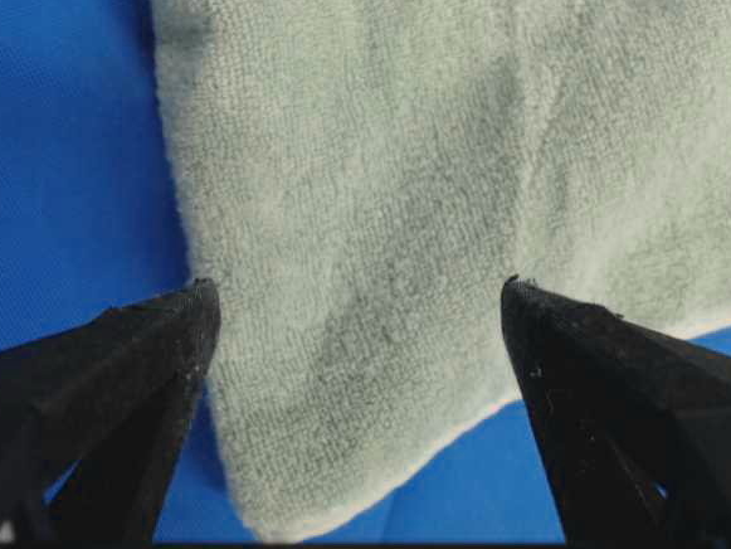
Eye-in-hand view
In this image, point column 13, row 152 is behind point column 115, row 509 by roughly 12.6 centimetres.
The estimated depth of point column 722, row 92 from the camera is 28.6 centimetres.
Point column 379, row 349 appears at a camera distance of 27.1 centimetres.
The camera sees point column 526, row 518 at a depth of 30.1 centimetres.
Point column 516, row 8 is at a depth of 28.1 centimetres.
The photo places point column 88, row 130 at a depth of 25.3 centimetres.
